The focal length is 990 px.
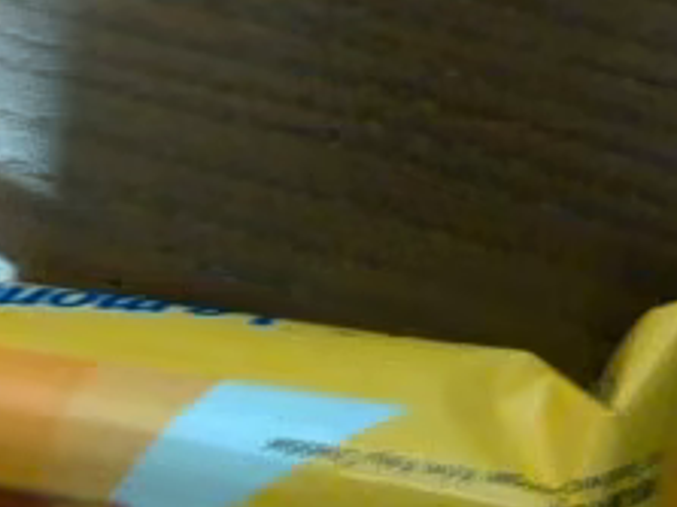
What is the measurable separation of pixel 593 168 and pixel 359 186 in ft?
0.067

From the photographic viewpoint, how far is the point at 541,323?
0.091m

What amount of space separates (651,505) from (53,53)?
0.063 meters

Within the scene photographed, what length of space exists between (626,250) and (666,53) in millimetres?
17

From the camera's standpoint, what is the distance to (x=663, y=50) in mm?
83

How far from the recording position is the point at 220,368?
0.235 feet

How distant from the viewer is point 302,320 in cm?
9.3

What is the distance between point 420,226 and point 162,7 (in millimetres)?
30

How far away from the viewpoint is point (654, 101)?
84mm

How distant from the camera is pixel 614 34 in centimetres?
8.3

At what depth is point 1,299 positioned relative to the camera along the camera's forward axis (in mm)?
75

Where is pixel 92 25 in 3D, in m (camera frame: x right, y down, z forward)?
(-0.022, -0.020, 0.087)

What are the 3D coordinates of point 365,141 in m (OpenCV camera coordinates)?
(0.002, -0.010, 0.088)

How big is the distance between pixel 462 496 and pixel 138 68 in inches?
1.83

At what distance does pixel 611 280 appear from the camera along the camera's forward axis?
8.9 centimetres

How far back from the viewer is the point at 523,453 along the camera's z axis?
2.78 inches

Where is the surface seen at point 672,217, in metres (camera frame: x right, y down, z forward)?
(0.029, -0.003, 0.087)
